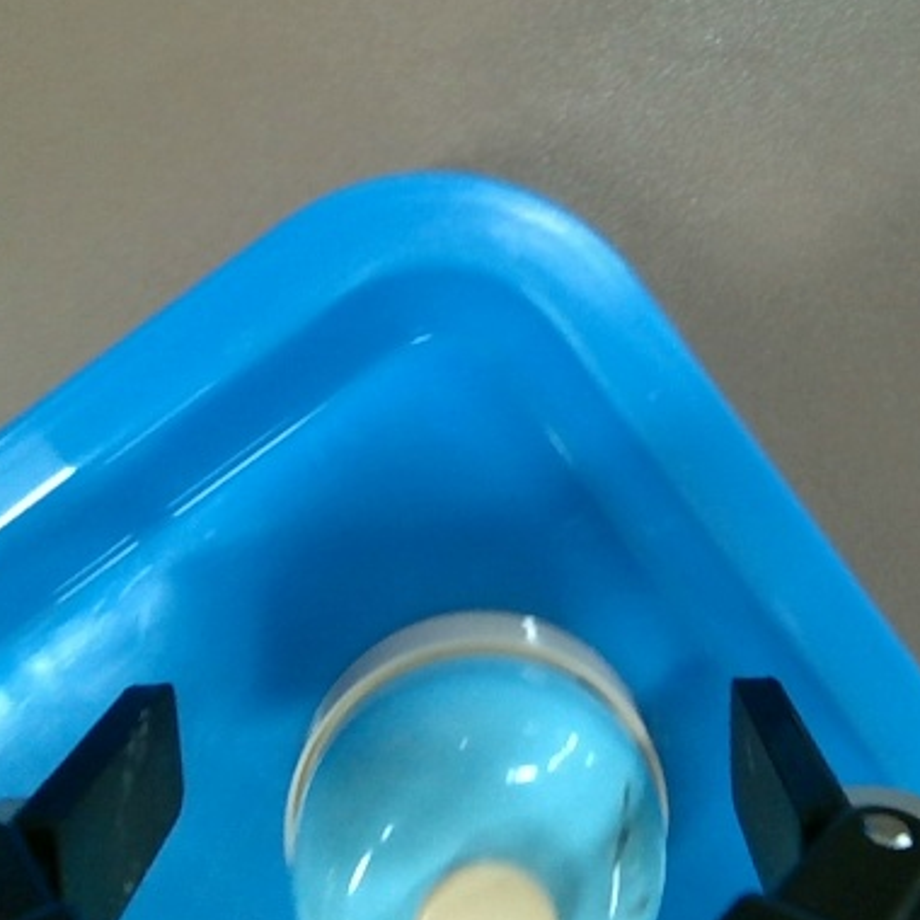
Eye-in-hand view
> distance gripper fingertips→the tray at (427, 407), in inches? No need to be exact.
2
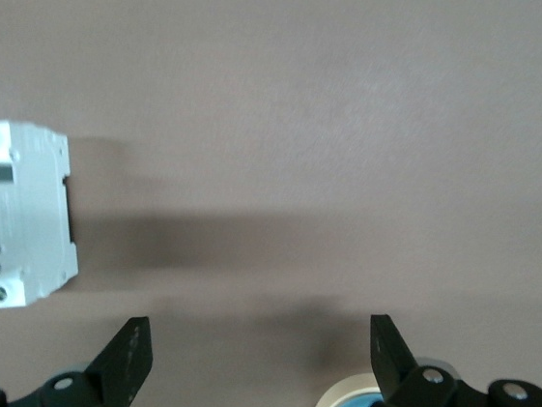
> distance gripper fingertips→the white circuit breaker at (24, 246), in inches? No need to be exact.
4
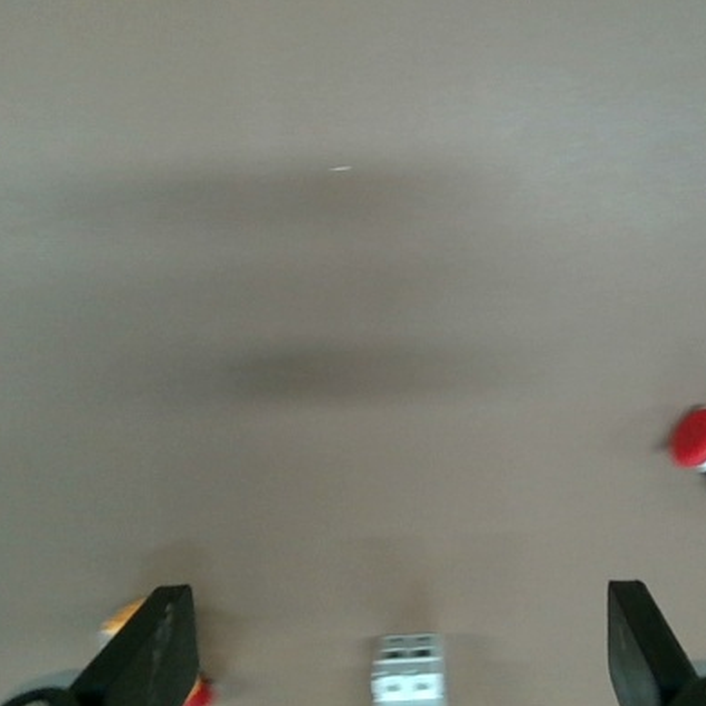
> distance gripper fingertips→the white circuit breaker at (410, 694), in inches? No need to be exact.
11
